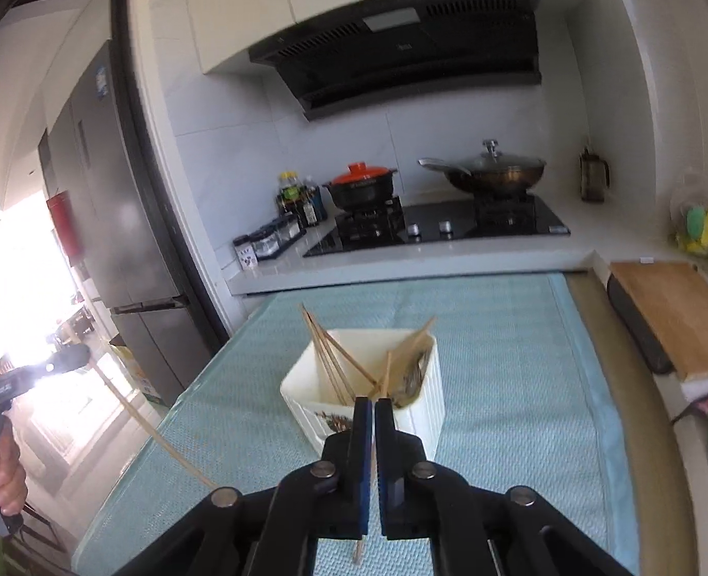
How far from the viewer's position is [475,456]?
1.034 ft

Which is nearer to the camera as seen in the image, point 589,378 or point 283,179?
point 589,378

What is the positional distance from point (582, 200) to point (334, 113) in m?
0.987

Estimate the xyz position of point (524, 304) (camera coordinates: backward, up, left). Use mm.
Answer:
(-546, -25, -325)

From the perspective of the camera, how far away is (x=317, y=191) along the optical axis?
127.6 centimetres

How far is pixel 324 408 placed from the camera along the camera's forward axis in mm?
296

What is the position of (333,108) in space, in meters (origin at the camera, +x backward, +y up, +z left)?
(-1.052, 0.674, 0.084)

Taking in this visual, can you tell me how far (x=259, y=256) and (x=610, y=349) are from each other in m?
0.977

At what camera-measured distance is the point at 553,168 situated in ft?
3.127

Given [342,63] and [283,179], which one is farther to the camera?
[283,179]

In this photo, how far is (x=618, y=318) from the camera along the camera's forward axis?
430 mm

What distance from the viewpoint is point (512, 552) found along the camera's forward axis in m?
0.045

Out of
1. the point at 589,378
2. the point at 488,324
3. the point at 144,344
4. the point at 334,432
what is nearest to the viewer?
the point at 334,432

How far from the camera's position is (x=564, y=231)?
650mm

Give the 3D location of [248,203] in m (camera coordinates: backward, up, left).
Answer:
(-1.073, 0.309, 0.380)

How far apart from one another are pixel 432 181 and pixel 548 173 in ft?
1.503

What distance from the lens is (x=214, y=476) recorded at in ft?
1.231

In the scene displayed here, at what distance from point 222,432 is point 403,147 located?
3.632 ft

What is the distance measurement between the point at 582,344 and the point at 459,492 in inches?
19.33

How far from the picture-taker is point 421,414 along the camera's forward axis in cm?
28.1

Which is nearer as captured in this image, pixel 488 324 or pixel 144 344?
pixel 488 324

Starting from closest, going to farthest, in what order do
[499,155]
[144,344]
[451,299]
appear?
[451,299] → [499,155] → [144,344]

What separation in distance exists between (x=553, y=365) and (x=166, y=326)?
128.6 cm
